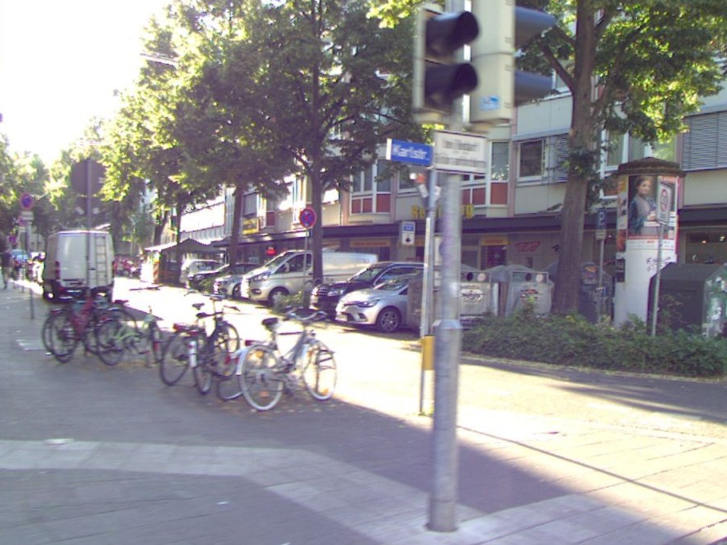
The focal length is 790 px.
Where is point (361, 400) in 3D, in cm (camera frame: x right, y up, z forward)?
(-3, -137, 882)

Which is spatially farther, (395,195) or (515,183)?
(395,195)

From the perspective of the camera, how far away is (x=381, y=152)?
117ft

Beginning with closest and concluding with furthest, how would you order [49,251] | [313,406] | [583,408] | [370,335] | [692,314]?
1. [313,406]
2. [583,408]
3. [692,314]
4. [370,335]
5. [49,251]

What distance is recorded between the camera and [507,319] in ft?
51.3

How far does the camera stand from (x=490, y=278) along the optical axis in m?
17.2

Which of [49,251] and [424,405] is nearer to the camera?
[424,405]

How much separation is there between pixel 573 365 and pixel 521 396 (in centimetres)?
400

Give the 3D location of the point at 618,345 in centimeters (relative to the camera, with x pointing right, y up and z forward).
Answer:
(424, -118, 1344)

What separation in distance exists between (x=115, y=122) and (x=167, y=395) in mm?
44526

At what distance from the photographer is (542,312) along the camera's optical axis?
57.8 feet

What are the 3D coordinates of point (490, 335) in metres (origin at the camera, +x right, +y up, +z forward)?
(2.35, -1.14, 14.84)

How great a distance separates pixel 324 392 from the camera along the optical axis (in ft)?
29.3

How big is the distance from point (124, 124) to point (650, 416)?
3806cm

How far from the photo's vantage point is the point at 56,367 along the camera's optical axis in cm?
1026

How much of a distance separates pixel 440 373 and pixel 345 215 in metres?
26.9

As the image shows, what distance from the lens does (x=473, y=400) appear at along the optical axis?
30.0ft

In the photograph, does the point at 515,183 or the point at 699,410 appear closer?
the point at 699,410

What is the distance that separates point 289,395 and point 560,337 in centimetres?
703

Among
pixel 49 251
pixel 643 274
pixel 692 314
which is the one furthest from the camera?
pixel 49 251

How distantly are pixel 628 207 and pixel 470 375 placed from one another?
30.9ft

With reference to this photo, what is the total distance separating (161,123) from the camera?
1214 inches

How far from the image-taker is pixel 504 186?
3071 cm
